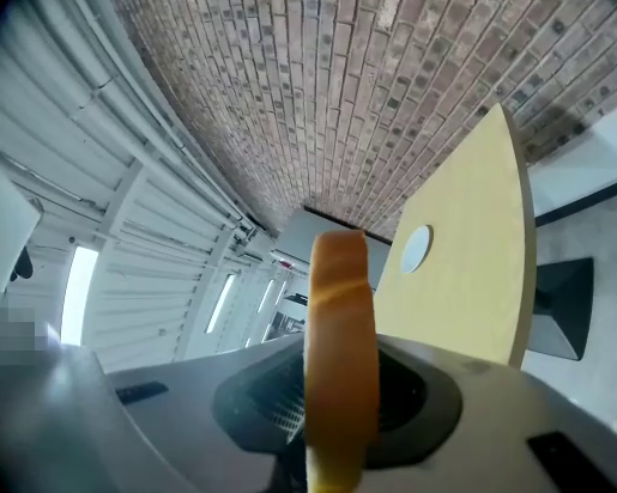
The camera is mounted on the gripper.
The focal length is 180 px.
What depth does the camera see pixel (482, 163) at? 27.6 cm
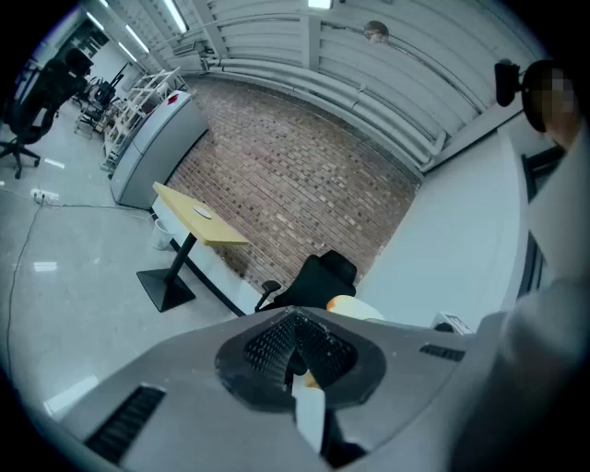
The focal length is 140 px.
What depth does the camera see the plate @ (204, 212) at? 95.1 cm
